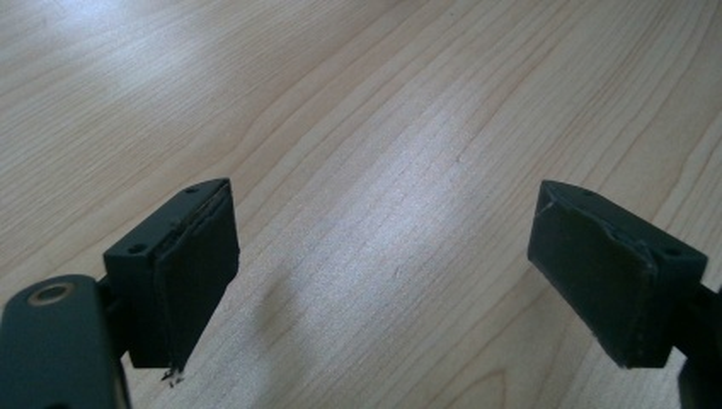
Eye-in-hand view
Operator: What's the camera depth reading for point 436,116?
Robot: I'd estimate 0.150 meters.
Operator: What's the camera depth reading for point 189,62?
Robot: I'd estimate 0.171 meters.
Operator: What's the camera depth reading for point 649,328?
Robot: I'd estimate 0.067 meters.
